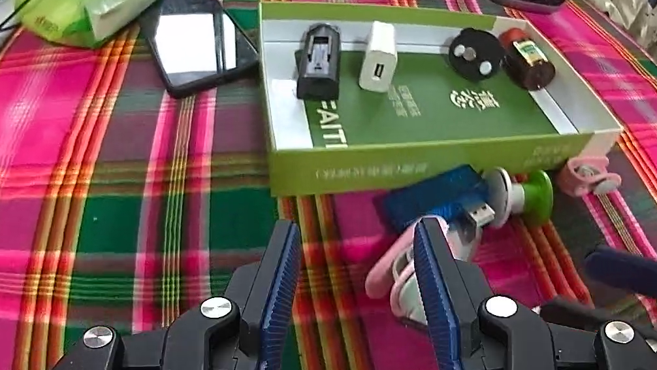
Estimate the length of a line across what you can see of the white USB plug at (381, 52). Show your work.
Physical size ≈ 5.0 cm
Opposite edges: (373, 91), (388, 23)
Size in the image = √((388 - 373)² + (91 - 23)²) = 70 px
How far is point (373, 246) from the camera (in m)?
0.199
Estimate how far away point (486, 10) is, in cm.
41.8
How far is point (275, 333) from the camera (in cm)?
7.9
